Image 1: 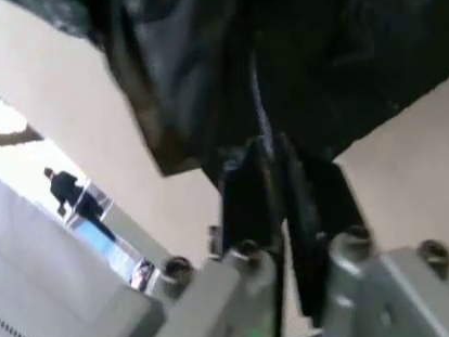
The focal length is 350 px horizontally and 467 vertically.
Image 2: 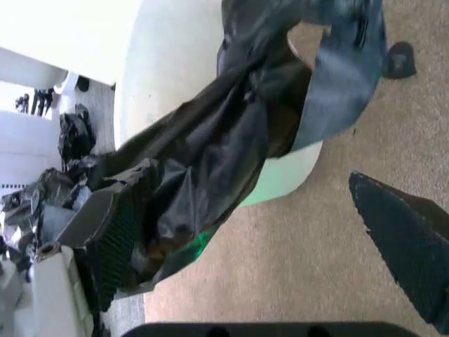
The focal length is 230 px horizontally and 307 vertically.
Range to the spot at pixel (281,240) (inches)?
17.6 inches.

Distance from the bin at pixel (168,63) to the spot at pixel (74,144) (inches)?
34.7 inches.

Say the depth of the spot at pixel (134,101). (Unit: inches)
14.2 inches.

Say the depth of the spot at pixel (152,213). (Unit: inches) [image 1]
27.9 inches.

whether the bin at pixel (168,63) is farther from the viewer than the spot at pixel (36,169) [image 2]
Nope.

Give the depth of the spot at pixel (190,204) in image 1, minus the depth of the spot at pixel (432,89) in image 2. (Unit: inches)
13.0 inches.

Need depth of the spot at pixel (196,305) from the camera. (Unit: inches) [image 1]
2.8 inches.

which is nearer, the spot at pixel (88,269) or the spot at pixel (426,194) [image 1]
The spot at pixel (426,194).

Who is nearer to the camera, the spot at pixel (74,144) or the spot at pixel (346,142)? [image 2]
The spot at pixel (346,142).

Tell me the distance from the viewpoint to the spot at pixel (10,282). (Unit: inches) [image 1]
44.6 inches.

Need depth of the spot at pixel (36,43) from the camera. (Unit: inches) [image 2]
25.3 inches.

